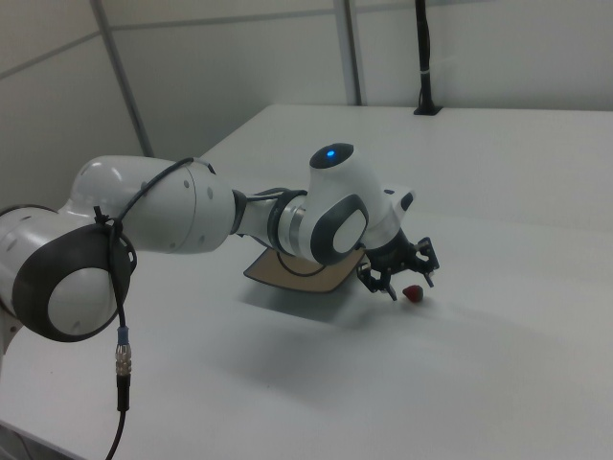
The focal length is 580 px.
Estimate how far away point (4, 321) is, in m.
0.583
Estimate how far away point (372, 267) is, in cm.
101.6
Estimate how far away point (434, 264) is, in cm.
101.5
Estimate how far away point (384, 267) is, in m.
1.014
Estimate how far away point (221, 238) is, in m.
0.694
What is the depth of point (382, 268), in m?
1.016
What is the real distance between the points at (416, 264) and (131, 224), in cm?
55.1
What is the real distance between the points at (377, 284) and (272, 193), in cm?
27.9
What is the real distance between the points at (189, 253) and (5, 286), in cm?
20.3
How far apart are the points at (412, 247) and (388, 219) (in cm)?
11.3
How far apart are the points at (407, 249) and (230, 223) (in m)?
0.386
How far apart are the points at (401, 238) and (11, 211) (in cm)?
58.1
